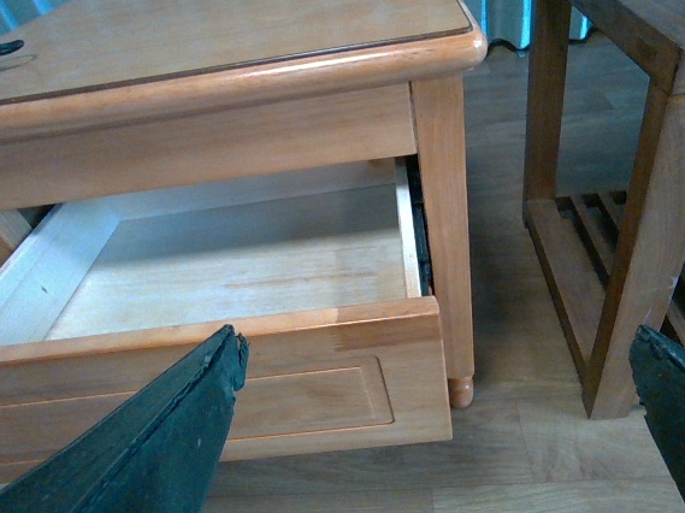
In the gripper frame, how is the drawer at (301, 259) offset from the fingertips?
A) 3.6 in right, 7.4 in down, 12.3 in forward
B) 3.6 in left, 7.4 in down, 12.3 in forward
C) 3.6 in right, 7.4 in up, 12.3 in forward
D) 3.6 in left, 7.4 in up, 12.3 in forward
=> B) 3.6 in left, 7.4 in down, 12.3 in forward
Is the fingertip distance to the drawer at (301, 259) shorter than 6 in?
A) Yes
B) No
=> B) No
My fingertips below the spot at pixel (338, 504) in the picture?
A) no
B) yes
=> A) no
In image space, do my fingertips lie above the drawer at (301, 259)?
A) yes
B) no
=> B) no
